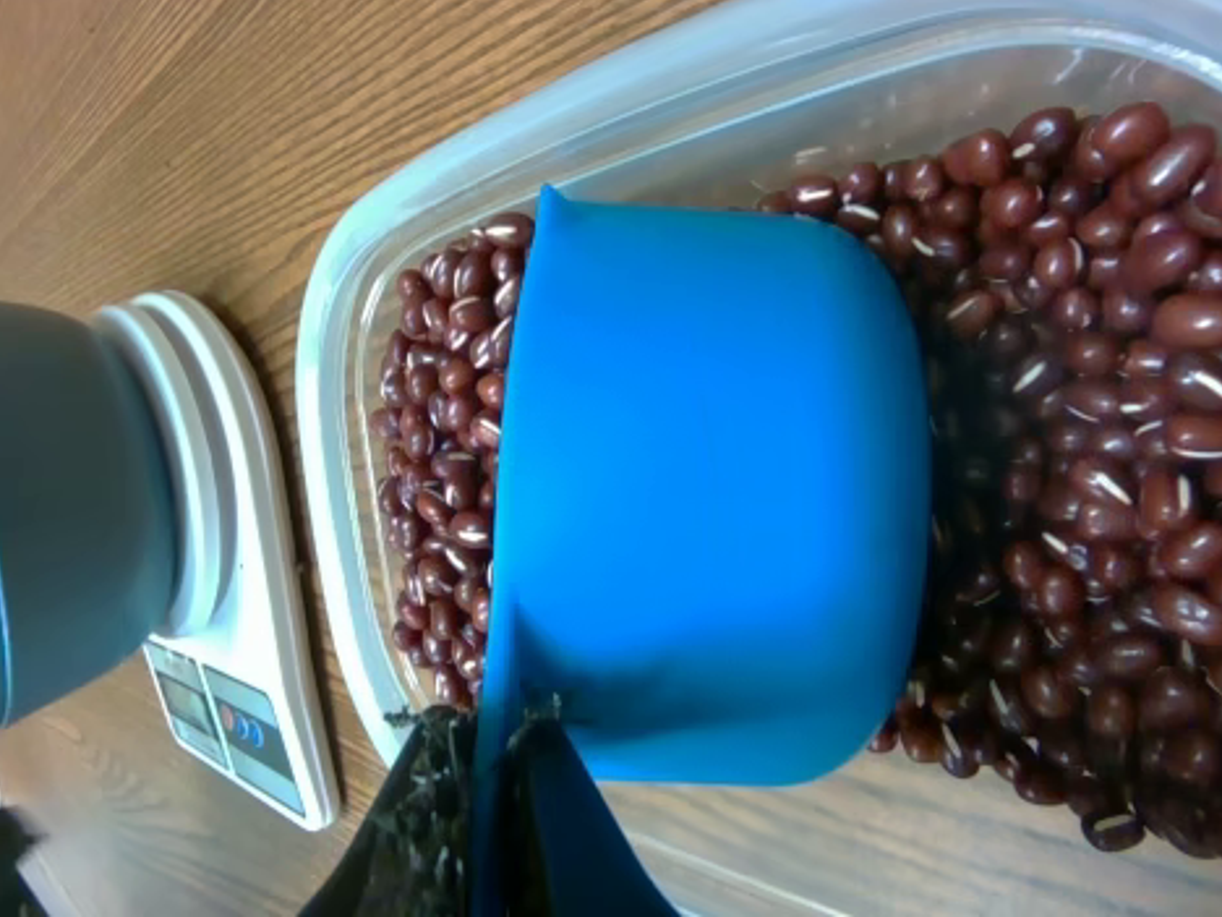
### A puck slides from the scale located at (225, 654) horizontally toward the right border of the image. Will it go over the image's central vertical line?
Yes

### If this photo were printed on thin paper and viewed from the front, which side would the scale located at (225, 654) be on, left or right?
Left

